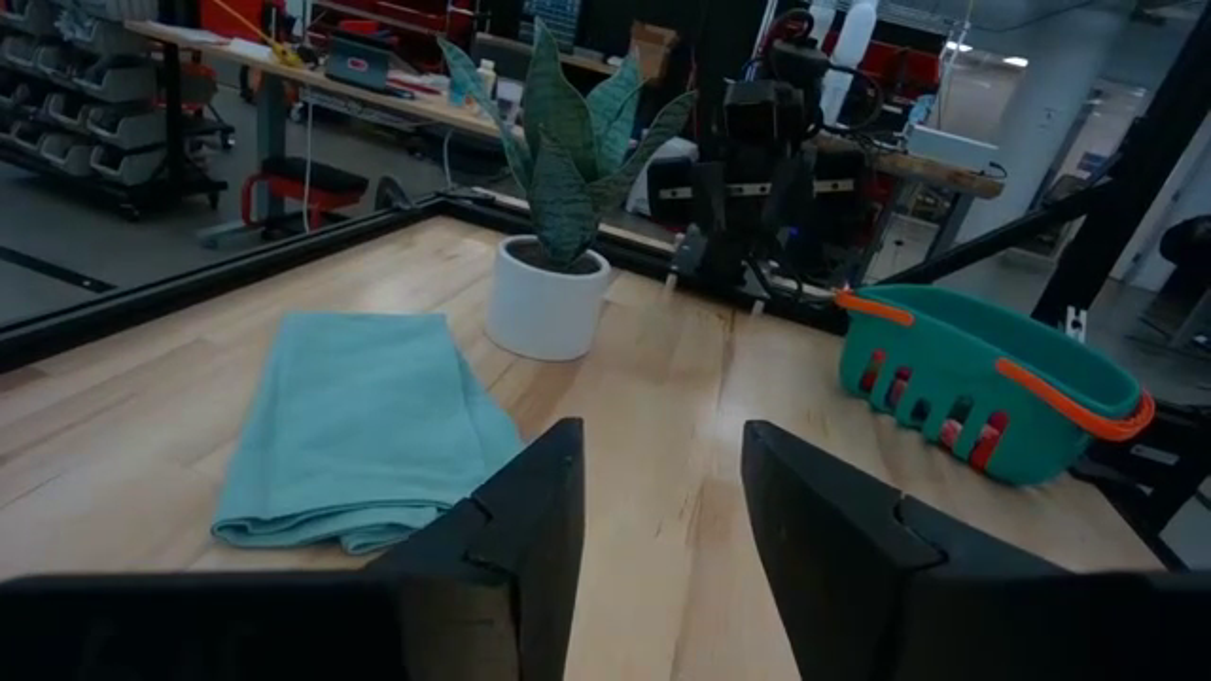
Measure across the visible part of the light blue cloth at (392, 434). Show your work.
Physical span ≈ 14.8 cm
Edge pixels: (245, 430), (518, 438)
Span in the image = sqrt((518 - 245)^2 + (438 - 430)^2) = 273 px
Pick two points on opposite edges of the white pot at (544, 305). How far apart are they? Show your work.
Physical span ≈ 8.8 cm
Edge pixels: (492, 287), (598, 313)
Span in the image = sqrt((598 - 492)^2 + (313 - 287)^2) = 109 px
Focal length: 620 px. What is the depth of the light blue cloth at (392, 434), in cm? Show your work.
Depth = focal length * physical span / span in the image = 620 * 14.8 / 273 = 33.6 cm
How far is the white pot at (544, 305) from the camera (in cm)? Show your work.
Depth = focal length * physical span / span in the image = 620 * 8.8 / 109 = 50.1 cm
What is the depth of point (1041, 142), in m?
4.25
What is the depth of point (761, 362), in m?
0.60
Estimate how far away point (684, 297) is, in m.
0.72
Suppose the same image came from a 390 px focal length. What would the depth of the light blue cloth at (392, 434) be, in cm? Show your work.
Depth = focal length * physical span / span in the image = 390 * 14.8 / 273 = 21.1 cm
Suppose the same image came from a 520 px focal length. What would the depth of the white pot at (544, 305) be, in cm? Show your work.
Depth = focal length * physical span / span in the image = 520 * 8.8 / 109 = 42.0 cm
